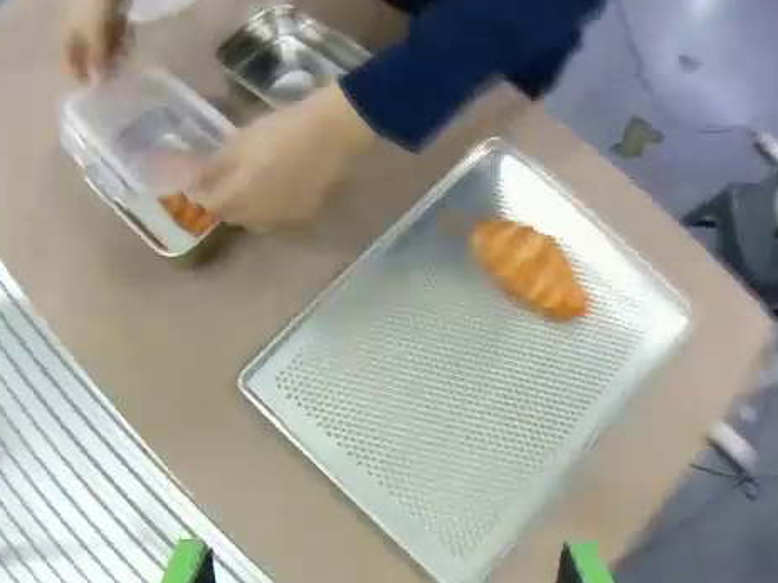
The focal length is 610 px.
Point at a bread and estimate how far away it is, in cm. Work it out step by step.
Position in the image: (520, 256)
Endpoints: (486, 222), (579, 314)
Apparent size = √((579 - 486)² + (314 - 222)²) = 131 px
Actual size ≈ 13.4 cm
Distance = focal length · actual size / apparent size = 610 · 13.4 / 131 = 62.4 cm
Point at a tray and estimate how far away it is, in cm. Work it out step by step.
Position in the image: (447, 404)
Endpoints: (366, 250), (577, 457)
Apparent size = √((577 - 366)² + (457 - 250)²) = 296 px
Actual size ≈ 30.5 cm
Distance = focal length · actual size / apparent size = 610 · 30.5 / 296 = 62.9 cm
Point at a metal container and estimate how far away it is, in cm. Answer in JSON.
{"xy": [284, 54], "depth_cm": 68.8}
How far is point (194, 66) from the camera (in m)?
0.687
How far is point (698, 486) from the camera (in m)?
1.448
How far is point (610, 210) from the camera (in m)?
0.650
